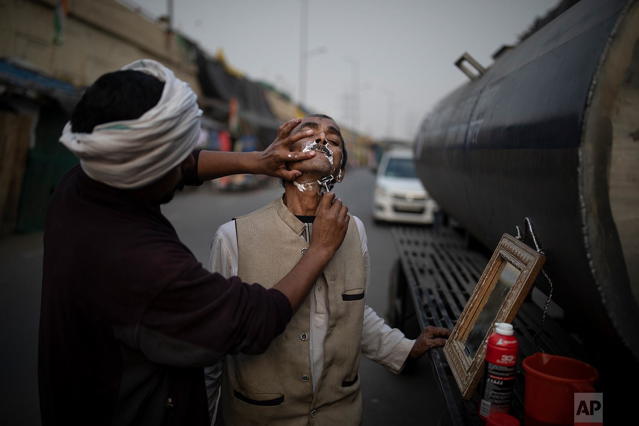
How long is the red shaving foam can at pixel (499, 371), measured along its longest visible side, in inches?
7.6 in.
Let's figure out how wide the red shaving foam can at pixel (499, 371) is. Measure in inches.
2.4 in.
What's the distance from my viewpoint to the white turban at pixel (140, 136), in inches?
40.7 in.
